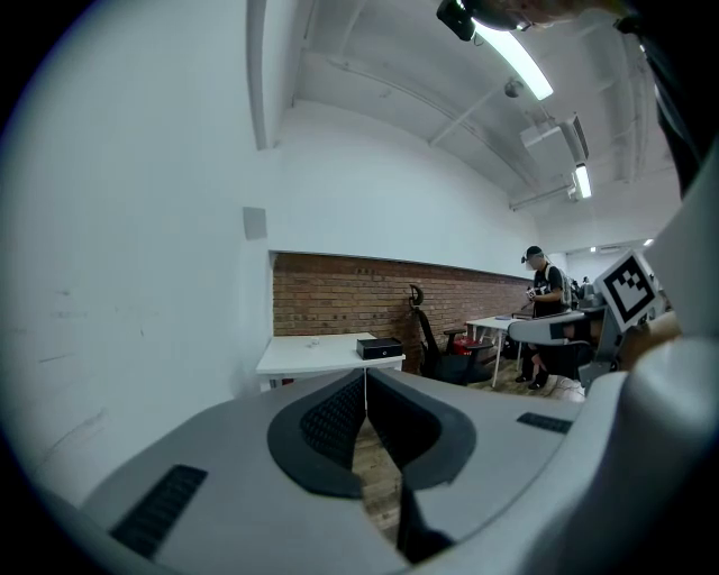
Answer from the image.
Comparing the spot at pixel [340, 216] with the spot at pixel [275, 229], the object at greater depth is the spot at pixel [340, 216].
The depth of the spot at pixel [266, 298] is one hundred thirteen centimetres.
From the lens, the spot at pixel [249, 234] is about one hundred one centimetres away.
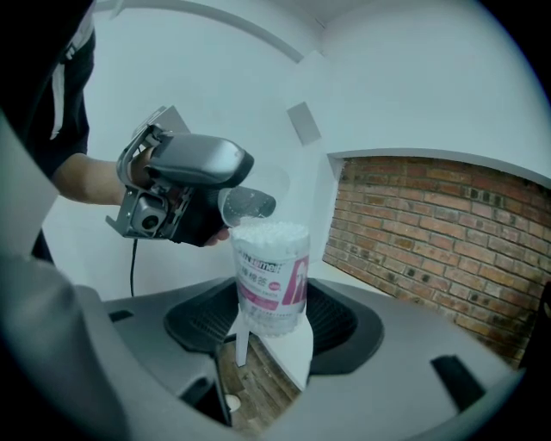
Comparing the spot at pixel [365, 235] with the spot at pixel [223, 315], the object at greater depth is the spot at pixel [365, 235].
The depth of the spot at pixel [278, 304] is seven centimetres.
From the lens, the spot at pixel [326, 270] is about sixty-nine centimetres away.
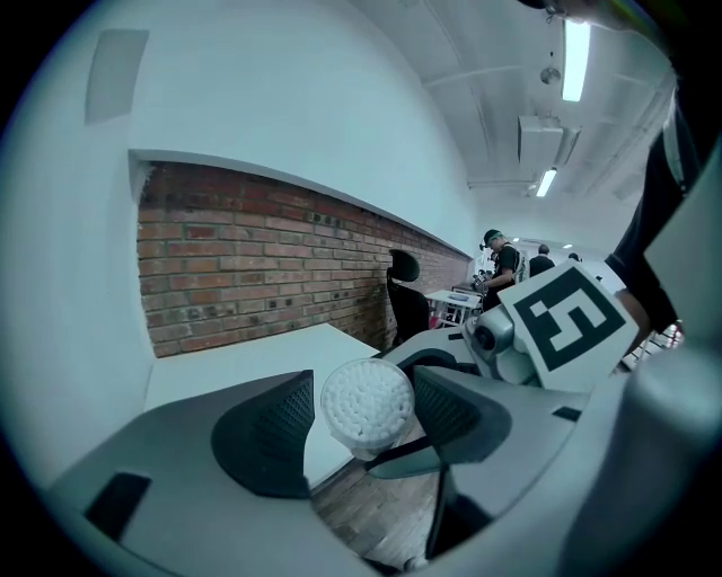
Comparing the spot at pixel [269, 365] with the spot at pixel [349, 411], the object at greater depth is the spot at pixel [269, 365].
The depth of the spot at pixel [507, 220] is three hundred twenty-five centimetres.
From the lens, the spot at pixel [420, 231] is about one hundred forty-nine centimetres away.
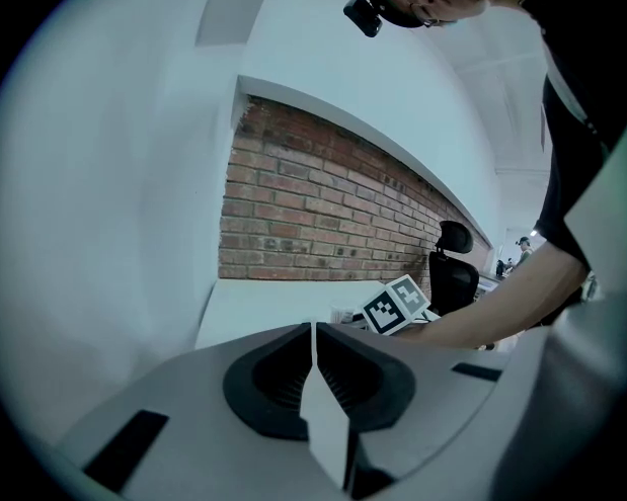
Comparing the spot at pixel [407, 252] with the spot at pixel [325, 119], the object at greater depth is the spot at pixel [407, 252].
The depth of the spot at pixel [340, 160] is sixty centimetres.
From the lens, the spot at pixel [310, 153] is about fifty-four centimetres away.
